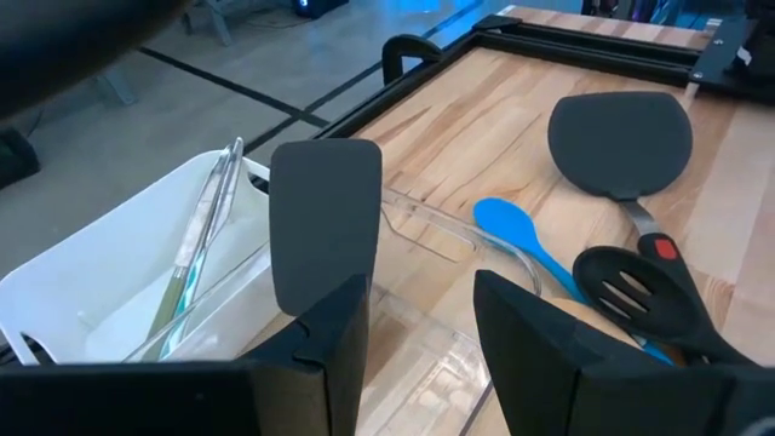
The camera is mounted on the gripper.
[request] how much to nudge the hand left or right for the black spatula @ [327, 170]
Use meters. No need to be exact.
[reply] 0.05 m to the left.
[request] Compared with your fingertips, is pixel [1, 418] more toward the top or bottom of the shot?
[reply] Bottom.
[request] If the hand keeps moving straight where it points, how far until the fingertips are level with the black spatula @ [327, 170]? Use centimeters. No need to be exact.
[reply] Roughly 16 cm.
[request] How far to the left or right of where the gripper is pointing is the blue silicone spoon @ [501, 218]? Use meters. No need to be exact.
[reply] 0.09 m to the right.
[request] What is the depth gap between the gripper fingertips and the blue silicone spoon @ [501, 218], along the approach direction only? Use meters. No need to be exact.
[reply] Roughly 0.24 m.
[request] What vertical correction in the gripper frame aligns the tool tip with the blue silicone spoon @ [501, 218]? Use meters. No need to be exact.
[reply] 0.06 m down.
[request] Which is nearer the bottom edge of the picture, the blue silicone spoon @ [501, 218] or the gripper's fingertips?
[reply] The gripper's fingertips.
